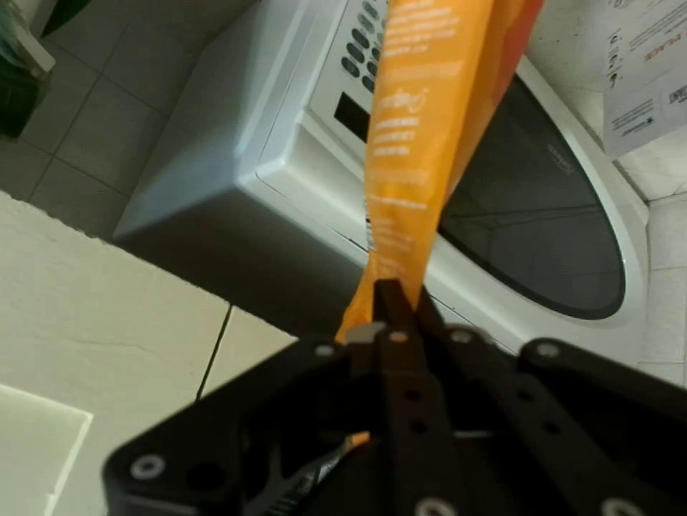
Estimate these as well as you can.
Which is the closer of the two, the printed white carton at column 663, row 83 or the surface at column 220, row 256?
The printed white carton at column 663, row 83.
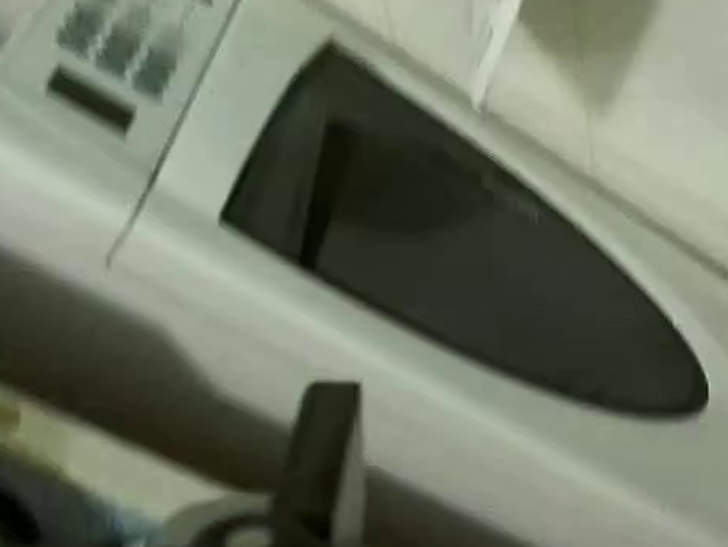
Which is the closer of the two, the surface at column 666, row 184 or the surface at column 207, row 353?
The surface at column 207, row 353.
